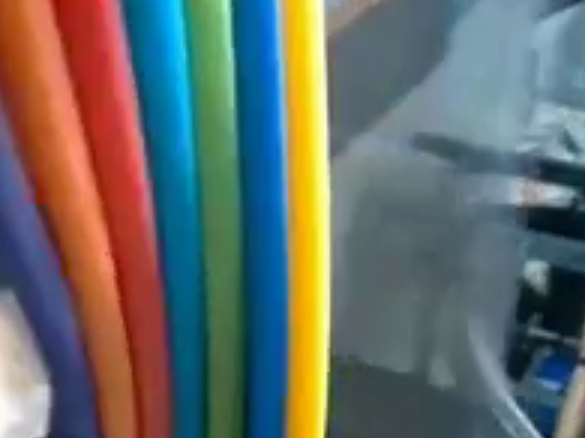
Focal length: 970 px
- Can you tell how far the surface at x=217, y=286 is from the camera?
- Approx. 0.078 m.
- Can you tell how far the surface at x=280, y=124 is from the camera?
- Approx. 0.075 m.
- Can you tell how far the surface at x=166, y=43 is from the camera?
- Approx. 0.071 m.
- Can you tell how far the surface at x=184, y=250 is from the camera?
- Approx. 0.077 m.
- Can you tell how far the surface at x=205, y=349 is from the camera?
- Approx. 0.080 m.
